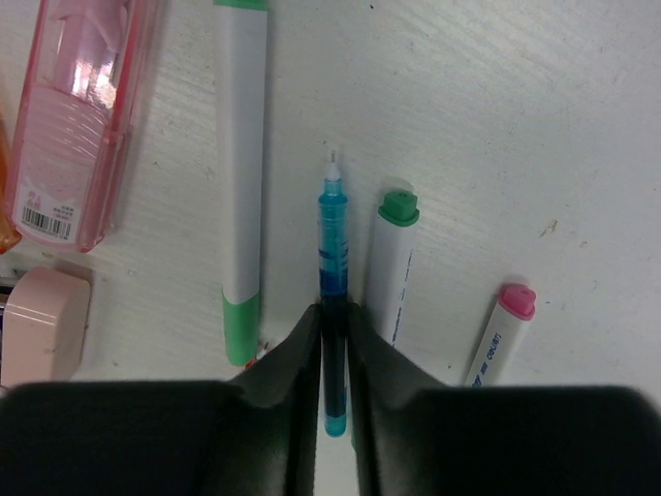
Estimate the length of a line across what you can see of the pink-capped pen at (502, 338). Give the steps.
Actual size: about 1.3 cm
Edges: (484, 331), (519, 345)
Size in pixels = sqrt((519 - 484)^2 + (345 - 331)^2) = 38 px
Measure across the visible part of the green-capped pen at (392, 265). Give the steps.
Actual size: about 1.4 cm
Edges: (368, 261), (409, 269)
Size in pixels = sqrt((409 - 368)^2 + (269 - 261)^2) = 42 px
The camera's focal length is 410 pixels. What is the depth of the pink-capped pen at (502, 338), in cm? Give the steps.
Depth = focal length * actual size / size in pixels = 410 * 1.3 / 38 = 14.0 cm
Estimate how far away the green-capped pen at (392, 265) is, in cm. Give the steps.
Depth = focal length * actual size / size in pixels = 410 * 1.4 / 42 = 13.7 cm
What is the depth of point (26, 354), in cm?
13.0
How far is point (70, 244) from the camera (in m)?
0.121
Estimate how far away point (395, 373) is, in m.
0.086
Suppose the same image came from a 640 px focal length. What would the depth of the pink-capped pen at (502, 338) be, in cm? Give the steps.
Depth = focal length * actual size / size in pixels = 640 * 1.3 / 38 = 21.9 cm
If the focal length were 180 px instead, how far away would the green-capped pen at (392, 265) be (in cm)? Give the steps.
Depth = focal length * actual size / size in pixels = 180 * 1.4 / 42 = 6.0 cm
